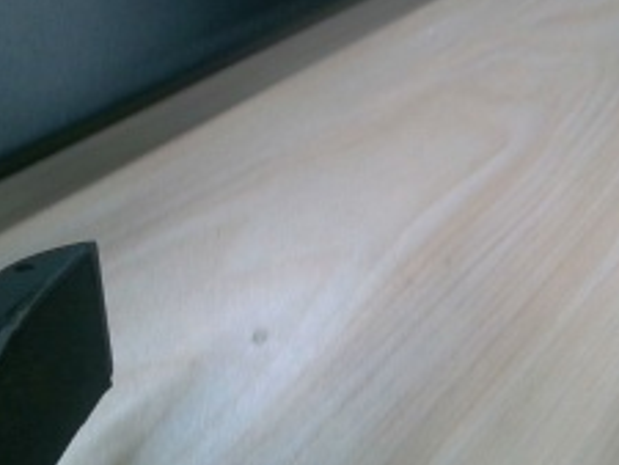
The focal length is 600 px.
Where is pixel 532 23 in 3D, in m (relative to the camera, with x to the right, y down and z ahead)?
(0.084, -0.079, 0.219)

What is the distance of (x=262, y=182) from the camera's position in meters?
0.160

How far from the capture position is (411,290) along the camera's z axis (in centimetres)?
14.6

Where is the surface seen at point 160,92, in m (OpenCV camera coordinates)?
(-0.042, -0.039, 0.168)

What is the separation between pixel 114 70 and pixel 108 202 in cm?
4.2

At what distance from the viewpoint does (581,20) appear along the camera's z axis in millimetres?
226

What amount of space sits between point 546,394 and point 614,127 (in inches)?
4.07

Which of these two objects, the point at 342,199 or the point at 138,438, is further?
the point at 342,199

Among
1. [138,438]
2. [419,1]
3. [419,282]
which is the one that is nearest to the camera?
[138,438]

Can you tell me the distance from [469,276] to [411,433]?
4.4cm

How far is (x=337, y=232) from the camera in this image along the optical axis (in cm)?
15.3

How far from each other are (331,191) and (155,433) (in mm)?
76

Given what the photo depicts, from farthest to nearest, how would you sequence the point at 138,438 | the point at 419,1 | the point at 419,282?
the point at 419,1, the point at 419,282, the point at 138,438

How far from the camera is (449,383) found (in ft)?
0.436

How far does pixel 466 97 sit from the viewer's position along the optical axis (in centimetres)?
19.1

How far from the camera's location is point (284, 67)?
0.188 metres

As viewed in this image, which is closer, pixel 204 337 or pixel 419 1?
pixel 204 337

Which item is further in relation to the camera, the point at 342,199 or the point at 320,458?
the point at 342,199

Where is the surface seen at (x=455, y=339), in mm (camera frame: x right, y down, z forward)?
(34, 25, 139)

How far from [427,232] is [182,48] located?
0.089m

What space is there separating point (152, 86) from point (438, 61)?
0.312 feet

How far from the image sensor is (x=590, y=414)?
0.133 metres

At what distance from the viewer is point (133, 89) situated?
164 millimetres
